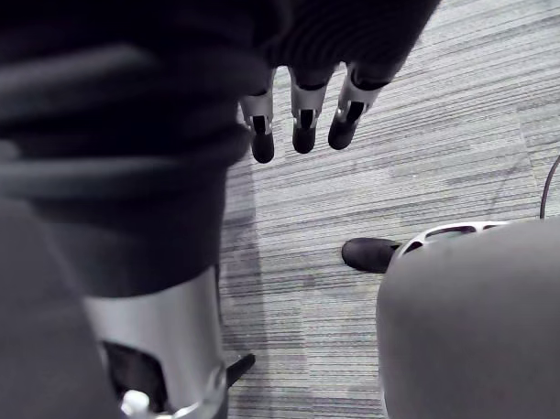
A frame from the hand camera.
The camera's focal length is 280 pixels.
Operator: What margin of depth does the point at (364, 370) have over the point at (450, 354)? Give it in inches.
Robot: Roughly 16.3 inches farther from the camera.
Operator: What margin of depth does the point at (370, 318) have over the point at (495, 372)? Give it in inches.
Robot: Roughly 17.5 inches farther from the camera.
Operator: The point at (381, 167) is how far from the camera? Give it in inches.
Robot: Roughly 24.7 inches from the viewpoint.
Operator: Based on this photo, what's the distance between the point at (364, 370) and the point at (495, 372)? Give it in inches.
Robot: That's roughly 19.7 inches.
Operator: 10 inches — is the point at (317, 301) closer than that to the camera? Reply YES or NO.
Robot: NO
Operator: Please report the distance between the lens and the point at (284, 185). Give it in inches.
Robot: Depth: 27.5 inches.
Operator: Straight-line distance, the point at (370, 318) to the point at (450, 354)? Give it in inches.
Robot: I get 18.3 inches.
